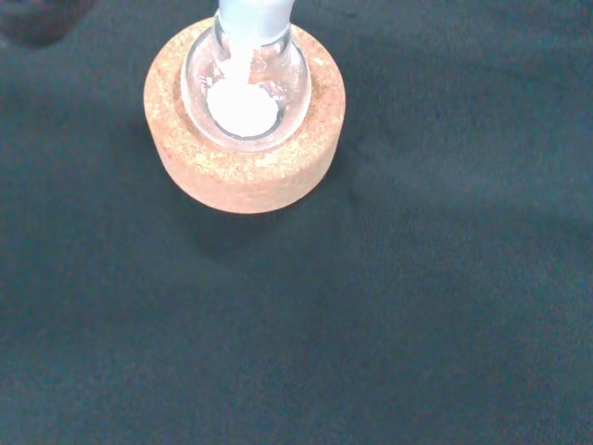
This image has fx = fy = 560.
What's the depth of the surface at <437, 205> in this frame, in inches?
9.5
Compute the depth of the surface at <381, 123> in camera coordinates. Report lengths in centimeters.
25.5
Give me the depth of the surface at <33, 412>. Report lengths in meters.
0.199
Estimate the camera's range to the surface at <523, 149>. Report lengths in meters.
0.256
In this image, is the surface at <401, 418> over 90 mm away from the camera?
yep
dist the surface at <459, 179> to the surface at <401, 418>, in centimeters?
10.4
